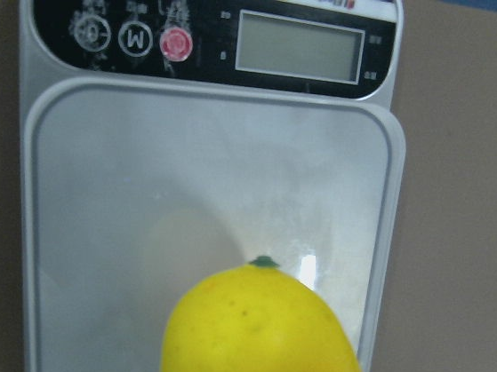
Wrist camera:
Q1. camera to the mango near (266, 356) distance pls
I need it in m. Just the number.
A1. 0.119

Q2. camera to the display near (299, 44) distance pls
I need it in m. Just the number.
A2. 0.158

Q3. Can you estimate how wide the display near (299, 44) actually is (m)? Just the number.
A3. 0.021

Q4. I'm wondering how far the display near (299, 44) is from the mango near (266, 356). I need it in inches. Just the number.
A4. 4.5

